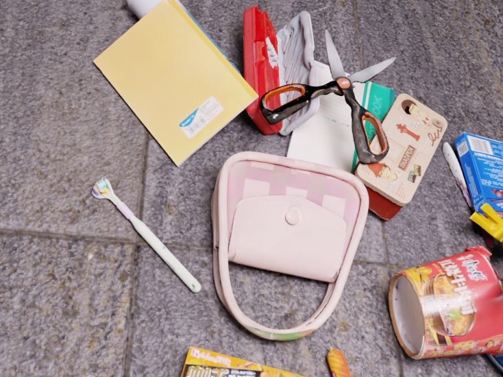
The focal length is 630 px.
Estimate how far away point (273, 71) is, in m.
0.87
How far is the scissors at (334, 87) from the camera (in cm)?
85.6
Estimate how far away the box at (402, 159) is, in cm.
89.4
